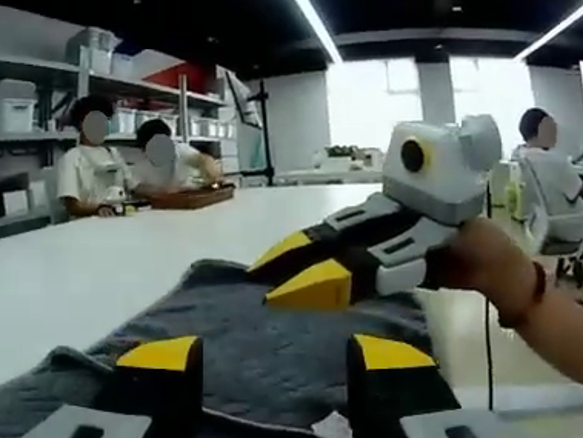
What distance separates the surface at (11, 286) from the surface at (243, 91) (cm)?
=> Around 194.7 cm.
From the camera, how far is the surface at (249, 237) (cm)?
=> Around 74.9 cm.
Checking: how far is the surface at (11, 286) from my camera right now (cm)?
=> Around 40.4 cm.
